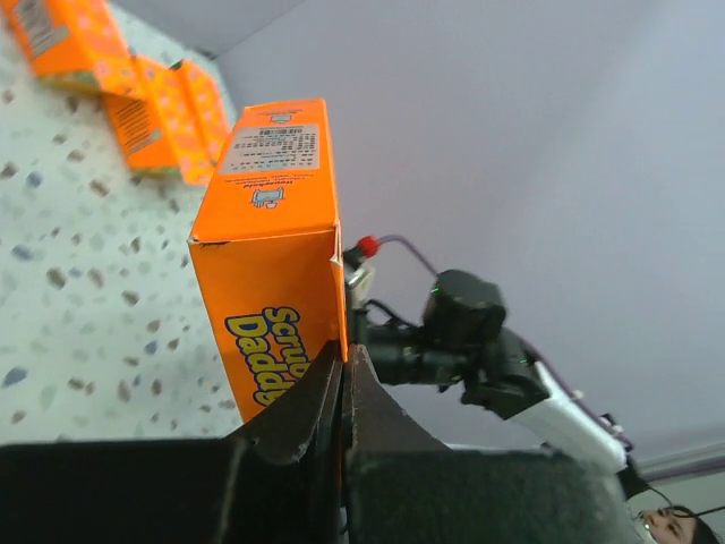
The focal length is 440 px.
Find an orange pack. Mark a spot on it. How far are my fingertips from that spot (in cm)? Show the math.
Where the fingertips would meet: at (345, 348), depth ≈ 14.8 cm
Orange pack: at (265, 243), depth ≈ 11.1 cm
Ahead = object depth - fingertip depth = 11.1 - 14.8 = -3.7 cm
Right of the fingertips ≈ -1.8 cm
Down from the fingertips ≈ -3.3 cm
Straight-line distance = sqrt(ahead^2 + right^2 + down^2) = sqrt((-3.7)^2 + (-1.8)^2 + (-3.3)^2) = 5.3 cm
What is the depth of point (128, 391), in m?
0.415
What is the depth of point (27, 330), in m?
0.352
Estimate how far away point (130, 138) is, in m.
0.520
